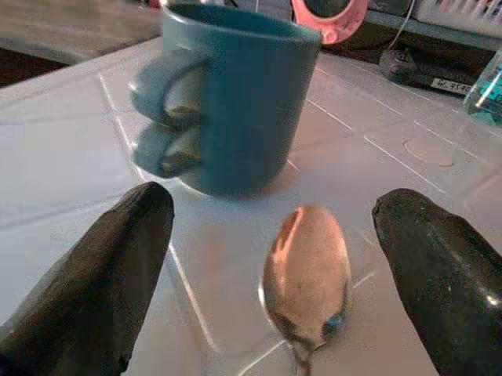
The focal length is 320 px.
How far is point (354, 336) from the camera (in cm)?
12.4
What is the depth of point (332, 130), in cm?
28.9
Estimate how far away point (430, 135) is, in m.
0.325
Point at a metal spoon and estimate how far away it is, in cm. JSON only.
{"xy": [307, 273], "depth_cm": 13.0}
